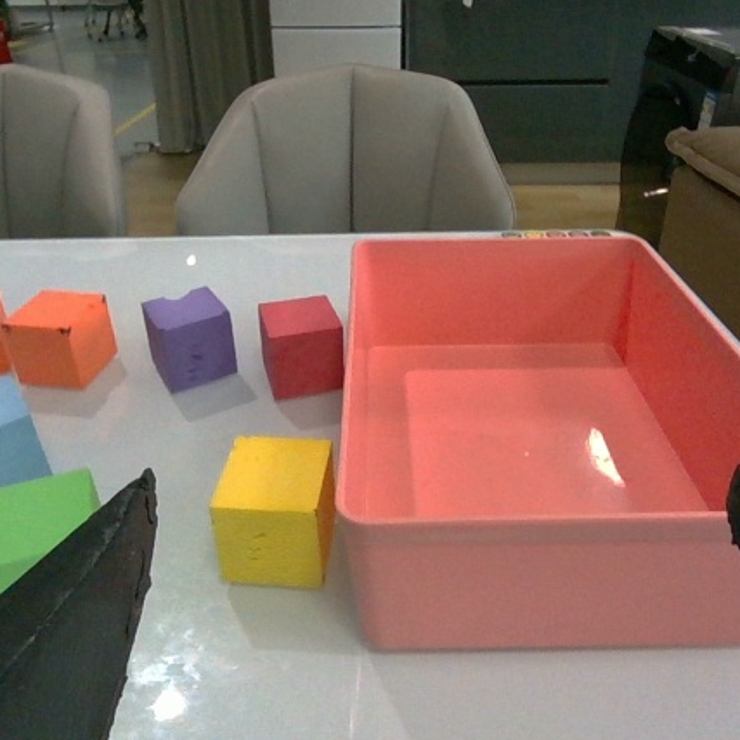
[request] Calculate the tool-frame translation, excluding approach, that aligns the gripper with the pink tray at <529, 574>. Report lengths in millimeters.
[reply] You'd move 72 mm right and 192 mm down.
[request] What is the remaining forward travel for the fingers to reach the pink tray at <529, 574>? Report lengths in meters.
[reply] About 0.149 m.
